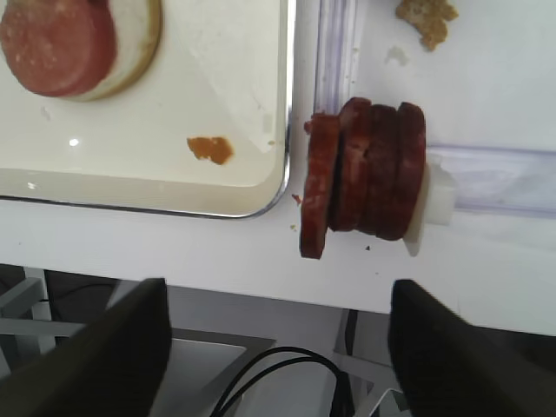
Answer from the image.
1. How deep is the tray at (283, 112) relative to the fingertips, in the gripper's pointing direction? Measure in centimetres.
12.4 centimetres
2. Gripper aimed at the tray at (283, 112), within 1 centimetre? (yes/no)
no
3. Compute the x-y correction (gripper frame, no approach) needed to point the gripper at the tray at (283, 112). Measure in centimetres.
right: 0.3 centimetres and up: 3.3 centimetres
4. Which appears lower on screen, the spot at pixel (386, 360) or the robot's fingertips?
the spot at pixel (386, 360)
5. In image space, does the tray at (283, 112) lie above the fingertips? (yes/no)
yes
